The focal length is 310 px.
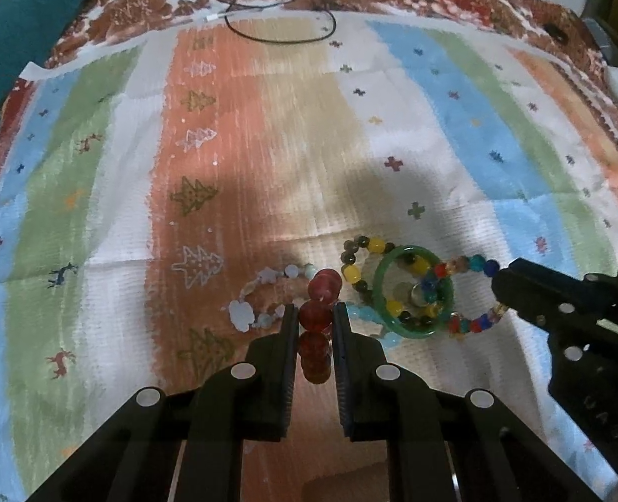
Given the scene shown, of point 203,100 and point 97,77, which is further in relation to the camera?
point 97,77

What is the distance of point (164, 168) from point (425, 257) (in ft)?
0.795

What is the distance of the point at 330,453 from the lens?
17.5 cm

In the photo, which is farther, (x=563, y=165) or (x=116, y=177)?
(x=563, y=165)

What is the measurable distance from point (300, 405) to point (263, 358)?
126mm

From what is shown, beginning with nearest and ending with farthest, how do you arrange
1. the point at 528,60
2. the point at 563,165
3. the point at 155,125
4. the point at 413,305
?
1. the point at 413,305
2. the point at 155,125
3. the point at 563,165
4. the point at 528,60

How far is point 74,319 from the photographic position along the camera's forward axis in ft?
0.633

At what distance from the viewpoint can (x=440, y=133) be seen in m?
0.302

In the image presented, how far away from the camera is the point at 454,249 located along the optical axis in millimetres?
244

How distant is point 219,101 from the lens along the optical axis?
0.300m

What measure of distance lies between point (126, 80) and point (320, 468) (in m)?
0.473

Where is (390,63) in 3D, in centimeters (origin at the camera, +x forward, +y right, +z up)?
(35.7, 11.1, 25.8)

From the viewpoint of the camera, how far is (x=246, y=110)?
11.64 inches

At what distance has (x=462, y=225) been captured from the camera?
25.2 centimetres

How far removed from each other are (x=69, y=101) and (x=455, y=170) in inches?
20.26

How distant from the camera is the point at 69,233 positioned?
224mm

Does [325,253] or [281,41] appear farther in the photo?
[281,41]

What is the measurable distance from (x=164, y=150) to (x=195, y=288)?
0.147 metres

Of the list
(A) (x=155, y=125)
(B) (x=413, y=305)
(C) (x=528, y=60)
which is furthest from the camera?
(C) (x=528, y=60)

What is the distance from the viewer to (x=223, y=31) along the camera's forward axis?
0.366m

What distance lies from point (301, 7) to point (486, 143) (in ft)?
1.316

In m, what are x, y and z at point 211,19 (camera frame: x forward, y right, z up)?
(0.385, -0.163, 0.380)

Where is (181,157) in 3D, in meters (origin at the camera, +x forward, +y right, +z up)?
(0.264, -0.120, 0.087)
